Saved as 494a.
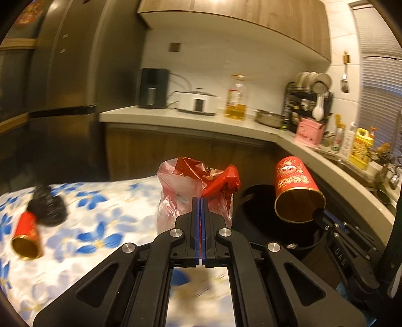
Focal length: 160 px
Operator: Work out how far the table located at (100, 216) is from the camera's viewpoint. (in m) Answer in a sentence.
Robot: Measured from the camera, the table located at (100, 216) is 0.292 meters away.
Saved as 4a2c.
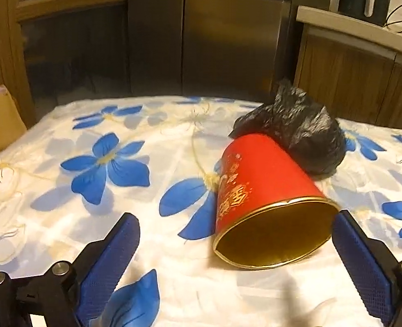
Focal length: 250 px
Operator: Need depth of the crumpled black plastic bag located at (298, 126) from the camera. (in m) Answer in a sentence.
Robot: The depth of the crumpled black plastic bag located at (298, 126) is 0.208 meters.
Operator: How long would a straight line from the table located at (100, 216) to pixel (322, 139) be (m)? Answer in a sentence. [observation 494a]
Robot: The distance from the table located at (100, 216) to pixel (322, 139) is 1.350 meters.
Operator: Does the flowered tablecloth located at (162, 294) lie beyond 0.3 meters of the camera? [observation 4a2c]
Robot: No
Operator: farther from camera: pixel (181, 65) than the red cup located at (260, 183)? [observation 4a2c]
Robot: Yes
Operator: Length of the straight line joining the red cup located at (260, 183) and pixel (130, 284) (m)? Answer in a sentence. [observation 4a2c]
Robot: Taking depth into account, the red cup located at (260, 183) and pixel (130, 284) are 0.103 meters apart.
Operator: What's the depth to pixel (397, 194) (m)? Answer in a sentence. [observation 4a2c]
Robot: Looking through the camera, pixel (397, 194) is about 0.211 meters away.
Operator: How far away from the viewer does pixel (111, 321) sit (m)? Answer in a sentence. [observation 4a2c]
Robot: The depth at pixel (111, 321) is 0.120 meters.
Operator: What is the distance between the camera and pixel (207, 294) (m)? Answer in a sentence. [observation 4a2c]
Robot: From the lens, pixel (207, 294) is about 0.142 meters away.
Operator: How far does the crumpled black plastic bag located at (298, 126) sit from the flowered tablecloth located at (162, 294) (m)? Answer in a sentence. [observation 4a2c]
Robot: distance from the flowered tablecloth located at (162, 294) to the crumpled black plastic bag located at (298, 126) is roughly 0.171 meters
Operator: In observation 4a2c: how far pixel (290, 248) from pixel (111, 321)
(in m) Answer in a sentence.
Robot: The straight-line distance between pixel (290, 248) and pixel (111, 321) is 0.127 meters.
